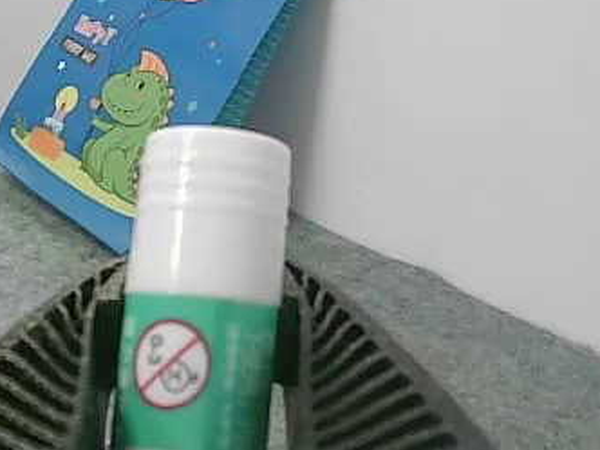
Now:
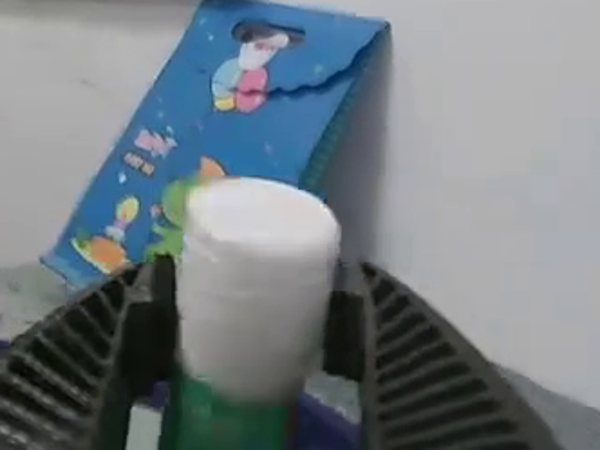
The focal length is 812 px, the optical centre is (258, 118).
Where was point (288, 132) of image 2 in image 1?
[232, 28]
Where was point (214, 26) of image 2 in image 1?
out of view
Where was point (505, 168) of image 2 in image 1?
[444, 76]
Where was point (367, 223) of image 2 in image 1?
[307, 120]
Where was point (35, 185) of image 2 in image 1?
out of view
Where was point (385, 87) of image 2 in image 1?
out of view
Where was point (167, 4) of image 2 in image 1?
out of view
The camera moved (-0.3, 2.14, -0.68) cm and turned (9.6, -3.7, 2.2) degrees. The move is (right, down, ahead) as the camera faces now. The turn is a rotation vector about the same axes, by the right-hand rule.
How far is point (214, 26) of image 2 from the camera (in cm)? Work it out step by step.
Match in image 1: out of view, so can't triangulate
Estimated depth ~ 65.3 cm
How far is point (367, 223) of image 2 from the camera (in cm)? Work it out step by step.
Match in image 1: (307, 120)
Lens distortion: small
Without the rotation = (307, 120) rotated by (-9.6, 3.7, -2.2) degrees = (364, 255)
Disparity in y = 255 - 223 = 32 px
Pixels from centre = 255 - 118 = 137 px
Depth = (focal length * move down - pixels from centre * move ahead) / disparity = (812 * 2.14 - 137 * (-0.68)) / 32 = (1737.68 - (-93.16)) / 32 = 1830.84 / 32 = 57.2 cm
